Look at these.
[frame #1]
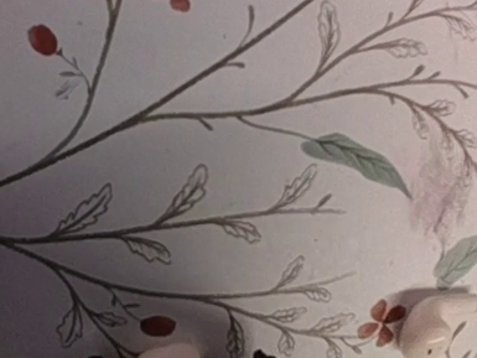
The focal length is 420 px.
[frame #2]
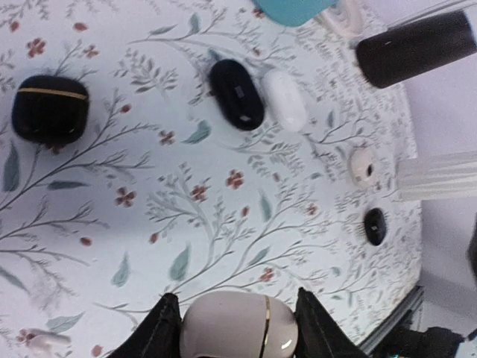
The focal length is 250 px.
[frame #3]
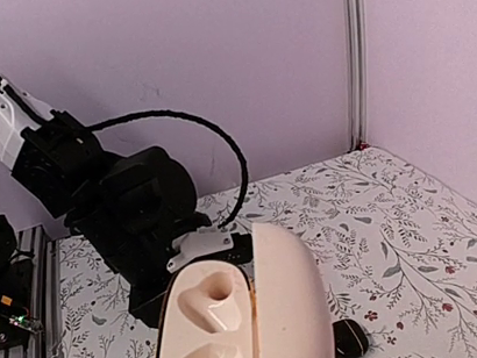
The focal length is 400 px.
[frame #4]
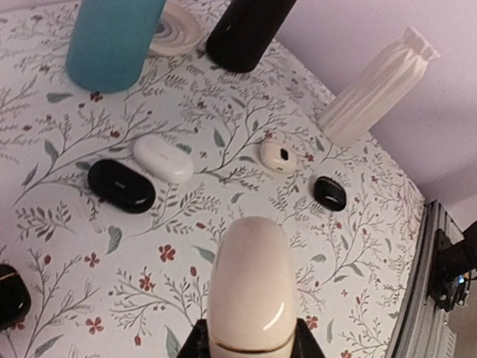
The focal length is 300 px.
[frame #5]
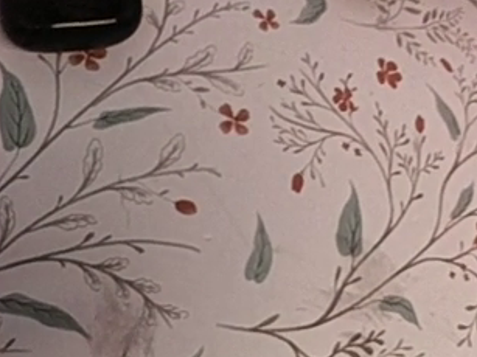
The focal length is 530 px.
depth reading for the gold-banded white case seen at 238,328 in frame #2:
7.6 cm
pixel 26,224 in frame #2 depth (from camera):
12.5 cm
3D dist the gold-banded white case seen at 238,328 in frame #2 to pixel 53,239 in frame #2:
13.5 cm
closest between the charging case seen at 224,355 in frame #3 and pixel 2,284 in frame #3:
the charging case seen at 224,355 in frame #3
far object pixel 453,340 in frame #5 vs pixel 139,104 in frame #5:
pixel 453,340 in frame #5
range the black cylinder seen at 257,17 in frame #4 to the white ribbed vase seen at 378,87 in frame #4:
21.5 cm
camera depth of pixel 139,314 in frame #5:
17.5 cm
